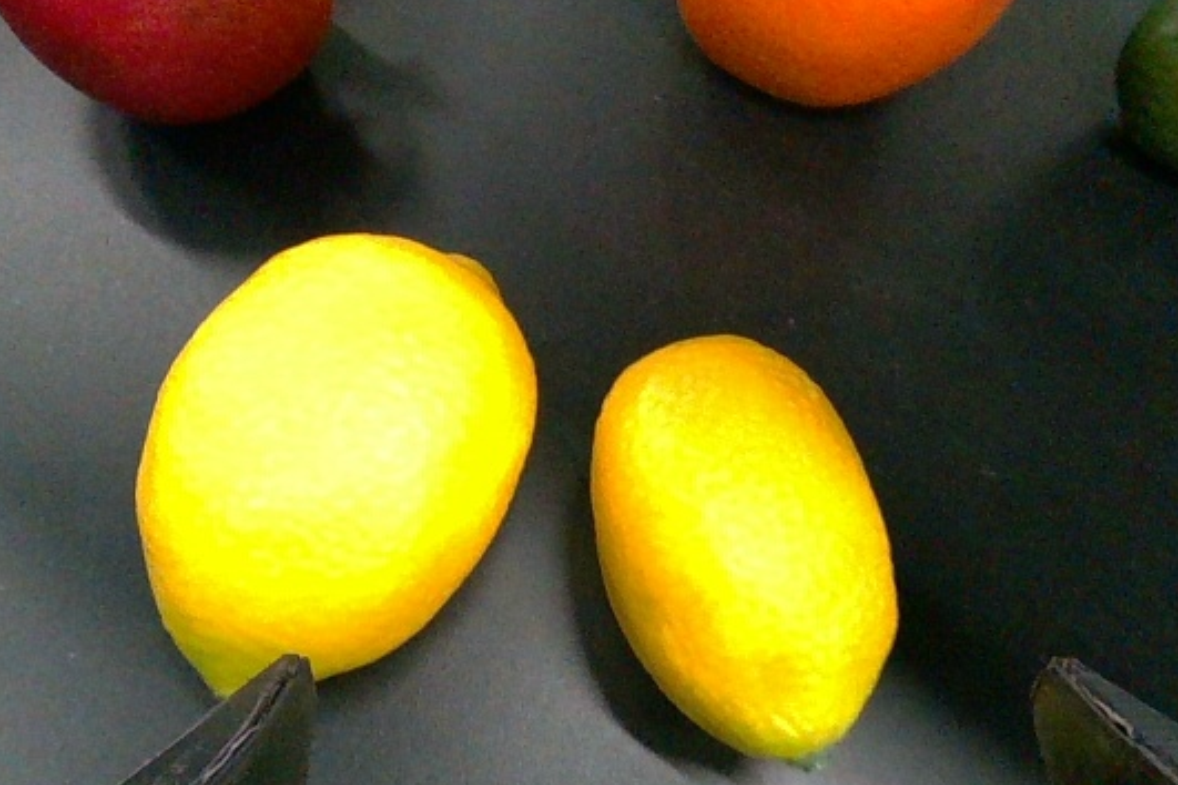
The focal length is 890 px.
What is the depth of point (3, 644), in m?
0.172
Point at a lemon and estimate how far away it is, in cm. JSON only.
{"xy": [336, 449], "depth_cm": 13.6}
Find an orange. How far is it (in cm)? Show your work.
Position in the image: (824, 27)
Endpoints: (688, 27), (990, 27)
Size in the image = 990 - 688 = 302 px
Actual size ~ 7.5 cm
Depth = focal length * actual size / size in the image = 890 * 7.5 / 302 = 22.1 cm
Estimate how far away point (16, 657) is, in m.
0.171
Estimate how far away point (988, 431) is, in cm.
21.3
